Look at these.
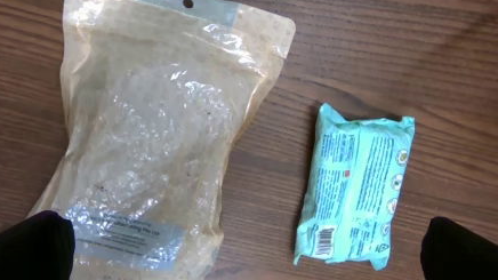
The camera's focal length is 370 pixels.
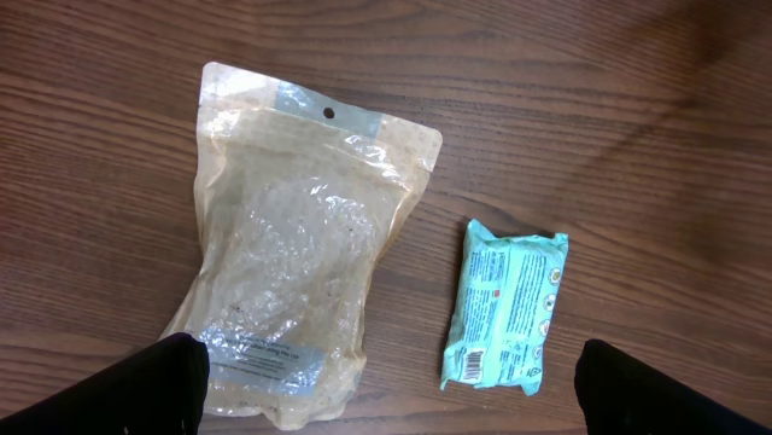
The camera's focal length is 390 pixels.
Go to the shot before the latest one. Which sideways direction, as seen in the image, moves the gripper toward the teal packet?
Right
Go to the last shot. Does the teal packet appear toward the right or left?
Right
